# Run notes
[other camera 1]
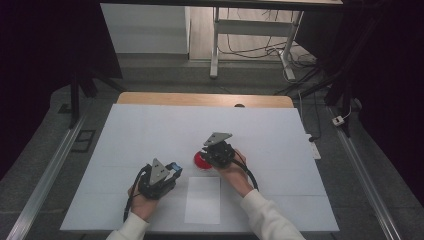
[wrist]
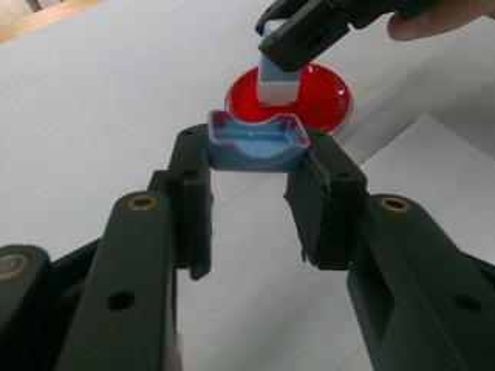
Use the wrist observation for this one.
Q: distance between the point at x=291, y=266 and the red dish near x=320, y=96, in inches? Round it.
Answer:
4 inches
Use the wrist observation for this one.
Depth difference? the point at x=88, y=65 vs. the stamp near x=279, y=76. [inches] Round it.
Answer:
3 inches
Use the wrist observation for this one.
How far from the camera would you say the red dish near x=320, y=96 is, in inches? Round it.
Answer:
8 inches
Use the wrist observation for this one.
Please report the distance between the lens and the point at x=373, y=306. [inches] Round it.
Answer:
3 inches
